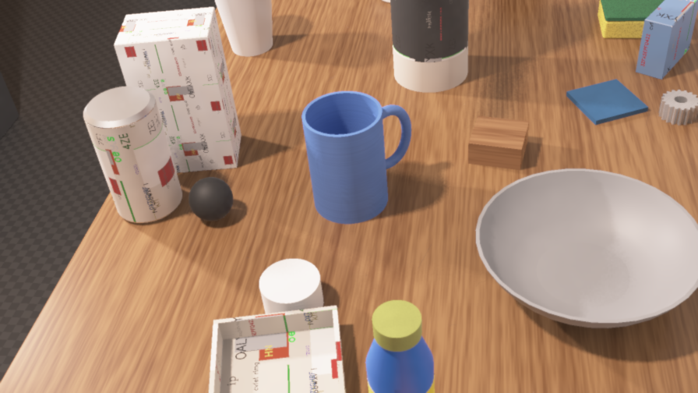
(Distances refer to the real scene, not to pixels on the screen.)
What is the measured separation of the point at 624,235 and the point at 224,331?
357mm

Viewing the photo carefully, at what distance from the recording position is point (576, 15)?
102.2 centimetres

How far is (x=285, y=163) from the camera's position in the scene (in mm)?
830

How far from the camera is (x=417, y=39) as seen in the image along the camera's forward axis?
0.870 m

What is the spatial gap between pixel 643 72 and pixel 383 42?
12.52 inches

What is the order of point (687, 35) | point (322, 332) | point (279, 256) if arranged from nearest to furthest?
point (322, 332) → point (279, 256) → point (687, 35)

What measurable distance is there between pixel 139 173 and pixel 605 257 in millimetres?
429

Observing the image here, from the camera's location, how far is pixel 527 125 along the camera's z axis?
801mm

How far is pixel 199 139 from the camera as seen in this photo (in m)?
0.806

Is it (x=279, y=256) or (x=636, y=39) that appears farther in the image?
(x=636, y=39)

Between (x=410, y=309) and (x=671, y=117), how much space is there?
0.482 m

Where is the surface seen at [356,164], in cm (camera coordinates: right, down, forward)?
(0.7, -2.9, 70.4)

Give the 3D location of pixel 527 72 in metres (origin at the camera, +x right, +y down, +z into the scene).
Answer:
(0.211, -0.147, 0.927)

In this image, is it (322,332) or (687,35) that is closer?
(322,332)

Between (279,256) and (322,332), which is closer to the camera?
(322,332)

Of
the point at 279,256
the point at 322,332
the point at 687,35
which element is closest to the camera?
the point at 322,332

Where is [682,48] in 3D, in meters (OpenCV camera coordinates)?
(0.386, -0.171, 0.909)

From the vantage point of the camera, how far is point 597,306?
64.0 cm

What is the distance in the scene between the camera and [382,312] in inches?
18.90

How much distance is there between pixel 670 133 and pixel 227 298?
0.483m

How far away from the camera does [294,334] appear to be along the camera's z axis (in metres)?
0.645

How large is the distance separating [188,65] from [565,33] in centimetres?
49.6

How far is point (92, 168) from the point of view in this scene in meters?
2.252
